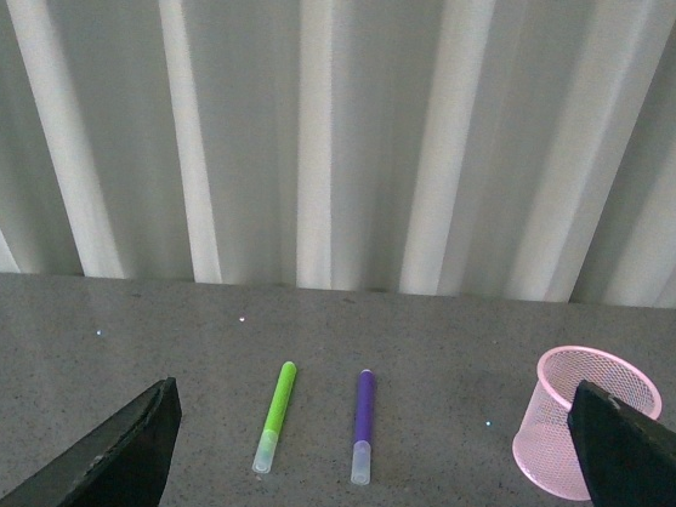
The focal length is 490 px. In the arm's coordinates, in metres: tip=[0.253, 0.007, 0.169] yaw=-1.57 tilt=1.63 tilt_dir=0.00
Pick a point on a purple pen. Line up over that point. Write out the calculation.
Purple pen: pixel (365, 391)
Where the gripper would land: below the picture
Error right in the picture ≈ 0.040 m
Error up in the picture ≈ 0.315 m
Picture right, in the arm's axes = (cos(yaw), sin(yaw)) = (cos(-1.57), sin(-1.57)) = (0.001, -1.000)
Picture up, in the arm's axes = (-sin(yaw), cos(yaw)) = (1.000, 0.001)
Move = error right × picture right + error up × picture up = 0.040 × (0.001, -1.000) + 0.315 × (1.000, 0.001) = (0.315, -0.040) m
Target = tip + move = (0.253, 0.007) + (0.315, -0.040) = (0.568, -0.033) m
Length of the move = √(0.315² + (-0.040)²) = 0.318 m
Lined up before moving (within 0.02 m)? 0.318 ≥ 0.02, so no
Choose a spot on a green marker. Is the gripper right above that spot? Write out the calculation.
Green marker: pixel (266, 451)
Where the gripper would land: below the picture
Error right in the picture ≈ -0.053 m
Error up in the picture ≈ 0.235 m
Picture right, in the arm's axes = (cos(yaw), sin(yaw)) = (cos(-1.57), sin(-1.57)) = (0.001, -1.000)
Picture up, in the arm's axes = (-sin(yaw), cos(yaw)) = (1.000, 0.001)
Move = error right × picture right + error up × picture up = -0.053 × (0.001, -1.000) + 0.235 × (1.000, 0.001) = (0.235, 0.053) m
Target = tip + move = (0.253, 0.007) + (0.235, 0.053) = (0.488, 0.060) m
Length of the move = √(0.235² + 0.053²) = 0.241 m
Lined up (within 0.02 m)? 0.241 ≥ 0.02, so no
